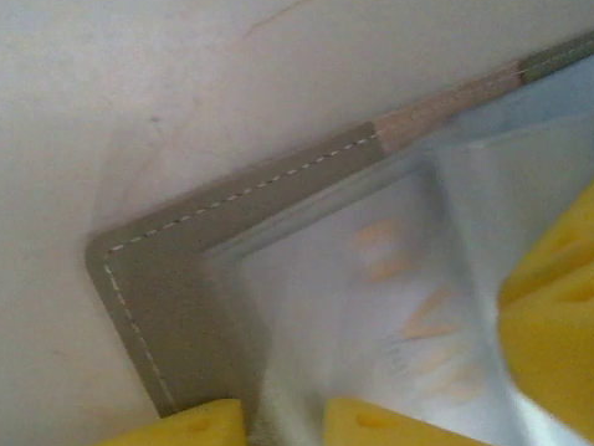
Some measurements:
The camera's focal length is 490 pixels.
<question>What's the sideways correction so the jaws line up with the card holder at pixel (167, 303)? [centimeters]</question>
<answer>left by 2.1</answer>
